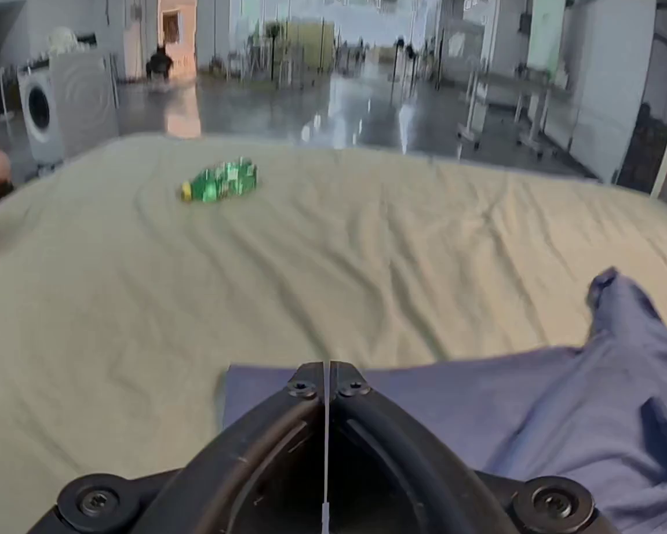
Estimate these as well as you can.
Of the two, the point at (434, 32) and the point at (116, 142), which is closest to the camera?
The point at (116, 142)
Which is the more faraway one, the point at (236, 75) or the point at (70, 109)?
The point at (236, 75)
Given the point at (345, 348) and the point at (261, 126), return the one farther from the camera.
The point at (261, 126)
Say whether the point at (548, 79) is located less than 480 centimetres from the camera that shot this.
Yes
